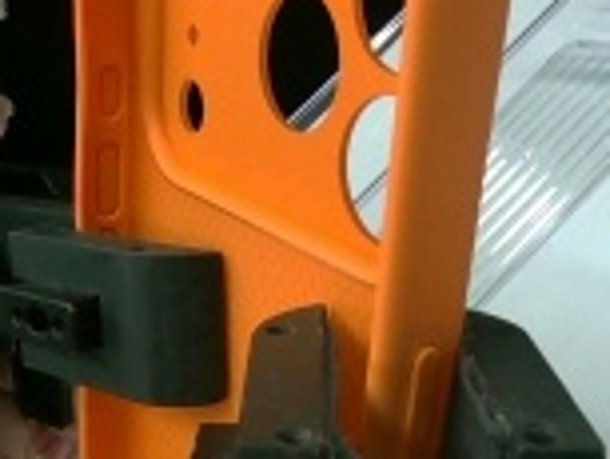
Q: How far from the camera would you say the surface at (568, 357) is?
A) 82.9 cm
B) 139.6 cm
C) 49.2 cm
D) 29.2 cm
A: D
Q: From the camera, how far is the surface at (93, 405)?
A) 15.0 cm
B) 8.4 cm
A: A
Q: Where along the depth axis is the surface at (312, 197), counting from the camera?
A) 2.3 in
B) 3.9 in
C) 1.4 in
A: B
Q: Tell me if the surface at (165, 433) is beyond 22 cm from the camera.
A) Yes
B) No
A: B
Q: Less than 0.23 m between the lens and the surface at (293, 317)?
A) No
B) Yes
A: B
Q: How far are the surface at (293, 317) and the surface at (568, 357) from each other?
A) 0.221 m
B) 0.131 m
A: A
